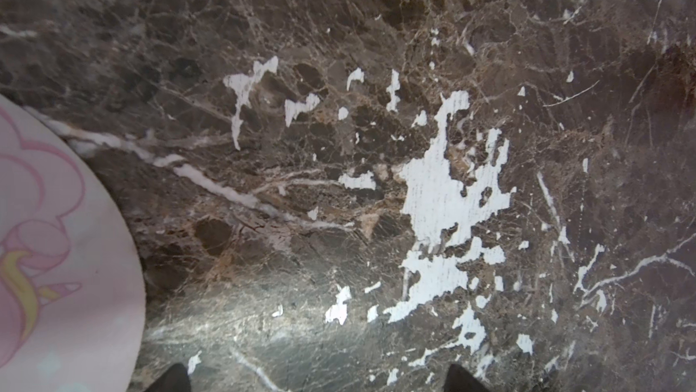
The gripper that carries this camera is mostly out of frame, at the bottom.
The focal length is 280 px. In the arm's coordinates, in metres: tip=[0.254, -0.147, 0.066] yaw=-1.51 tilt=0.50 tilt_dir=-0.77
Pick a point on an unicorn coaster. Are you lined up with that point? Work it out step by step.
Unicorn coaster: pixel (13, 252)
Spot straight below the gripper: (276, 307)
Offset right in the picture ≈ -0.101 m
Offset up in the picture ≈ 0.038 m
Picture right, in the arm's axes = (cos(yaw), sin(yaw)) = (cos(-1.51), sin(-1.51)) = (0.061, -0.998)
Picture up, in the arm's axes = (-sin(yaw), cos(yaw)) = (0.998, 0.061)
Move = offset right * picture right + offset up * picture up = -0.101 * (0.061, -0.998) + 0.038 * (0.998, 0.061) = (0.032, 0.103) m
New position = tip + move = (0.254, -0.147) + (0.032, 0.103) = (0.286, -0.044) m
Distance to move = sqrt(0.032^2 + 0.103^2) = 0.108 m
Lined up (within 0.02 m)? 0.108 >= 0.02, so no
